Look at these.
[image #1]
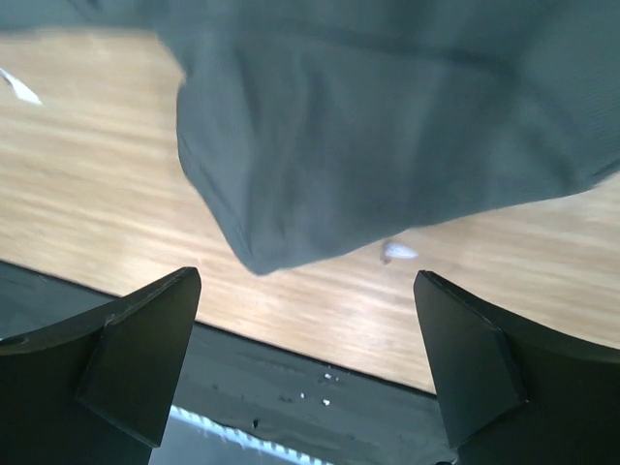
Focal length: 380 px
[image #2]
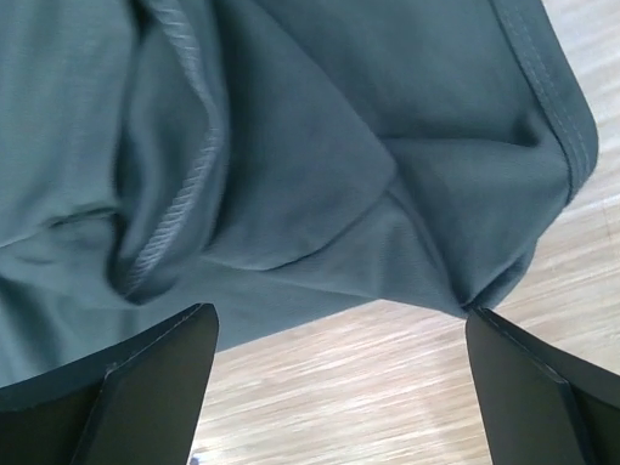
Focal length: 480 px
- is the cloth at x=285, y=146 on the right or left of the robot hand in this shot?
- left
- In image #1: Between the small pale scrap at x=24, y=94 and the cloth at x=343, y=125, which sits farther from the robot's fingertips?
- the small pale scrap
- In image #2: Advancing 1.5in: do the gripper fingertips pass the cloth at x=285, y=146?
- no
